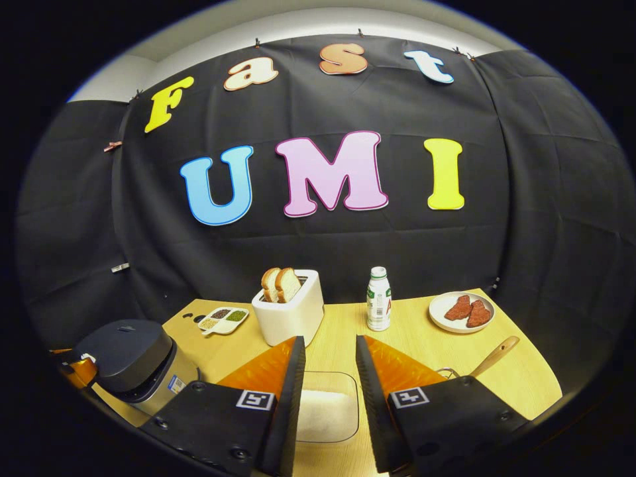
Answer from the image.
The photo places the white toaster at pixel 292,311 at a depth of 0.44 m.
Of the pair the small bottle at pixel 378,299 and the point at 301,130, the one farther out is the point at 301,130.
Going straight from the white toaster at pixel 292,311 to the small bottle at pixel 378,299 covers 0.21 m.
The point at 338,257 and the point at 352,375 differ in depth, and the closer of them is the point at 352,375.
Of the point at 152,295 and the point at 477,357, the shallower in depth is the point at 477,357.
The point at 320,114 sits 0.65 m from the camera.
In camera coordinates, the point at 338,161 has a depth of 0.69 m.
